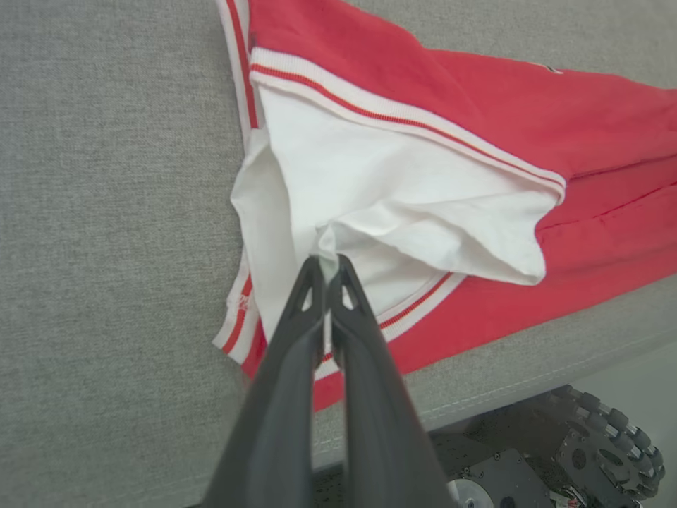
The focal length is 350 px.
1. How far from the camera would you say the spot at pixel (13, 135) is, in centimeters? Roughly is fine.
12 cm.
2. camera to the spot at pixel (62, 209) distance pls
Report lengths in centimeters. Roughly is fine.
It's about 12 cm away.
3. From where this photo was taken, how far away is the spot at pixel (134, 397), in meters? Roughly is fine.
Depth: 0.13 m.
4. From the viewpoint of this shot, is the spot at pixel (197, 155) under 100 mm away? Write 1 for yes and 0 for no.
0
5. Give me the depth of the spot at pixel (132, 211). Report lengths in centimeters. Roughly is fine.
Somewhere near 13 cm.
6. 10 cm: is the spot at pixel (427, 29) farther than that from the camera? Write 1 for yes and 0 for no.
1
